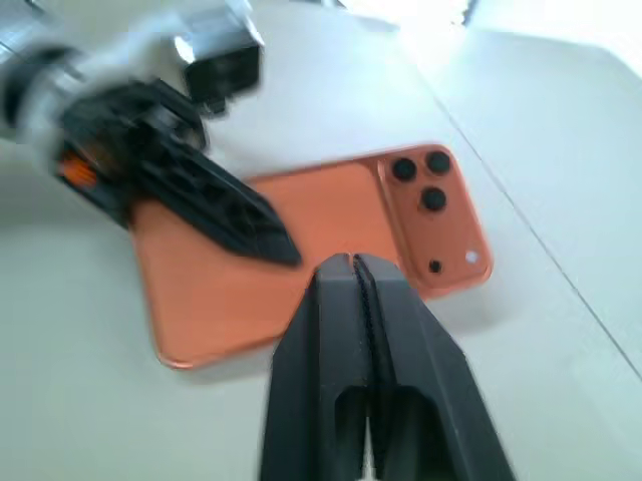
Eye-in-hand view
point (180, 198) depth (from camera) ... 164 mm
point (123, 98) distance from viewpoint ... 157 mm
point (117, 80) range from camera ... 161 mm
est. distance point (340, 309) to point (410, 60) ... 427 mm
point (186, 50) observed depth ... 169 mm
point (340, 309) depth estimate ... 69 mm
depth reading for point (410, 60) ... 430 mm
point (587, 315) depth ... 249 mm
